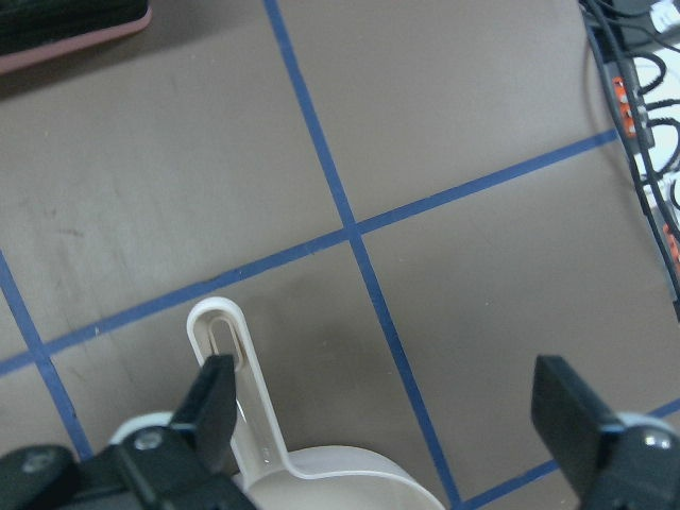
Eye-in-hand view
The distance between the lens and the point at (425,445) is 14.6 inches.
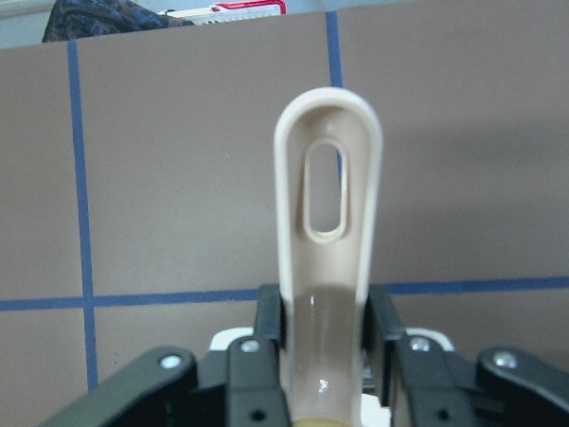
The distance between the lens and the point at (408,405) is 3.4 inches.
